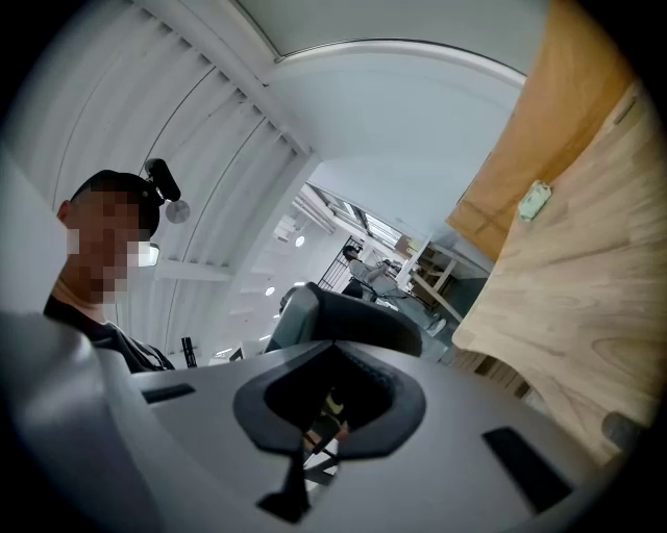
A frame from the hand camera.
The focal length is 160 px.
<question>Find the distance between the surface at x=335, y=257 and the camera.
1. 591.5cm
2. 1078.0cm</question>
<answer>1</answer>
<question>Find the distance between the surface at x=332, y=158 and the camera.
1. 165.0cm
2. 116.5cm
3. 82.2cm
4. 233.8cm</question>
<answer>1</answer>
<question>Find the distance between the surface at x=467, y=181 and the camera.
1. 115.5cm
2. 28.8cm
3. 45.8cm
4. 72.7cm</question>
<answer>4</answer>
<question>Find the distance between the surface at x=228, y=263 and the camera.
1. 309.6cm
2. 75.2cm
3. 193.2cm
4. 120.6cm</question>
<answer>3</answer>
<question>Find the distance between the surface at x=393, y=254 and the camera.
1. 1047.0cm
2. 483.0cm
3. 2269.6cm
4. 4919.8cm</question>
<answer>2</answer>
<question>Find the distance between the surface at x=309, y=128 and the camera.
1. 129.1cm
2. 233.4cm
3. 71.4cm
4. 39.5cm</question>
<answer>1</answer>
